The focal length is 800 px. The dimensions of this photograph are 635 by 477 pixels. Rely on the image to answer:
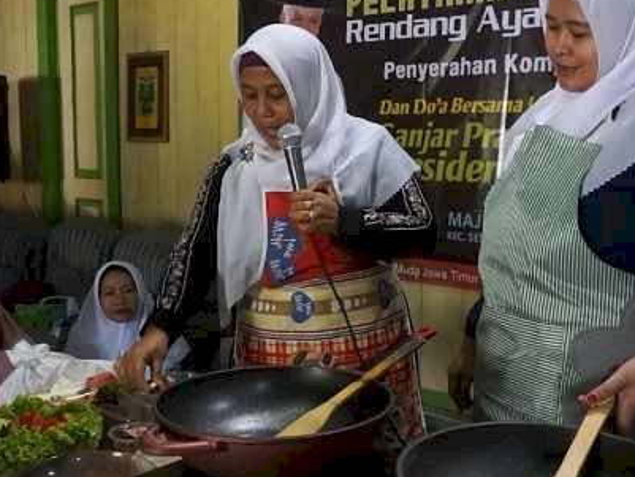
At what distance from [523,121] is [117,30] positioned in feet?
9.83

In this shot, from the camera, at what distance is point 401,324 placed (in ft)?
4.88

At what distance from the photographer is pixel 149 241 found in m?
3.39

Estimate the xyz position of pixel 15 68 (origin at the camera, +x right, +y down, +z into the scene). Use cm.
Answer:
(-162, -91, 452)

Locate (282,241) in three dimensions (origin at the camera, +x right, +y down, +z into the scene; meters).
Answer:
(-0.06, 0.01, 1.39)

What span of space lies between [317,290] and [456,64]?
1.26m

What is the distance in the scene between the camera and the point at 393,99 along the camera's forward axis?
101 inches

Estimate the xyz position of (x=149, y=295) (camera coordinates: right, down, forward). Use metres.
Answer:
(-0.58, 0.20, 2.85)

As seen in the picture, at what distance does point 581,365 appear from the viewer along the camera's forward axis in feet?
3.29

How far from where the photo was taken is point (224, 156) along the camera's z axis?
1.47m

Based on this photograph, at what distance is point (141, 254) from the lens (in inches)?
131

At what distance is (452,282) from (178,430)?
1863mm

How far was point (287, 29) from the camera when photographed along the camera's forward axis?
1.41 m

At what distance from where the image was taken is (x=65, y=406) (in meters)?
1.15

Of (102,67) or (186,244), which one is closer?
(186,244)

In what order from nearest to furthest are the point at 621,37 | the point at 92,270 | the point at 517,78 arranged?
the point at 621,37
the point at 517,78
the point at 92,270

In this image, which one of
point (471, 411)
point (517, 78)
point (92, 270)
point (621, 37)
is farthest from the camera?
point (92, 270)

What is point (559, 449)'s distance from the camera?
28.8 inches

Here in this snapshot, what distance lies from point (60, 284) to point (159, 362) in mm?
2458

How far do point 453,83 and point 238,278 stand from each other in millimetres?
1259

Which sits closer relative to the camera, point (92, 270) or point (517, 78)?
point (517, 78)

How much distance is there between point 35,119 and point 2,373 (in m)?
2.23

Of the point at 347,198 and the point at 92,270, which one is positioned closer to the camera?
the point at 347,198
